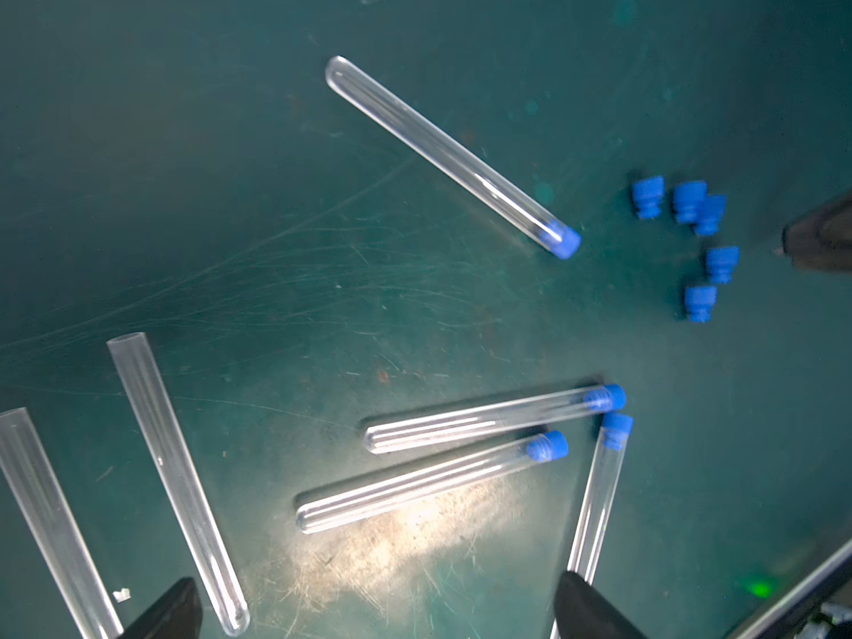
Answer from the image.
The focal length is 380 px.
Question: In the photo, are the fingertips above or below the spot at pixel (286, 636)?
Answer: above

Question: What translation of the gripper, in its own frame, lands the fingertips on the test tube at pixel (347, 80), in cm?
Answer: left 1.6 cm; up 11.6 cm; forward 17.3 cm

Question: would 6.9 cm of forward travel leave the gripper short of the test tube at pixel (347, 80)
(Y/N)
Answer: Y

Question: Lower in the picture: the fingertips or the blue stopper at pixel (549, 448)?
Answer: the fingertips

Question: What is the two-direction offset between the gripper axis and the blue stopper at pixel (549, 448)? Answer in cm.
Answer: right 10.0 cm; down 6.0 cm

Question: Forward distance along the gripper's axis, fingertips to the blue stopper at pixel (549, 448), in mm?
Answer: 114 mm

